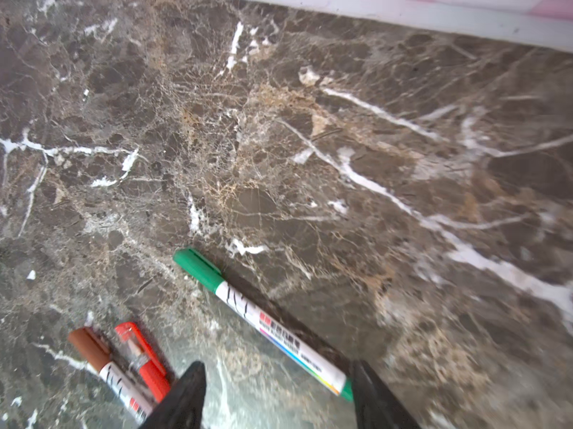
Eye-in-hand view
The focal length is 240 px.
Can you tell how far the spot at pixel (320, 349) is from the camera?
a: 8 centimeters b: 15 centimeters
b
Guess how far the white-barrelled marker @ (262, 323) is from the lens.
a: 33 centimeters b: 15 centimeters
b
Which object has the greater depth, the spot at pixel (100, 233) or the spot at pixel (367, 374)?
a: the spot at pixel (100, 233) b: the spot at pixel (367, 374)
a
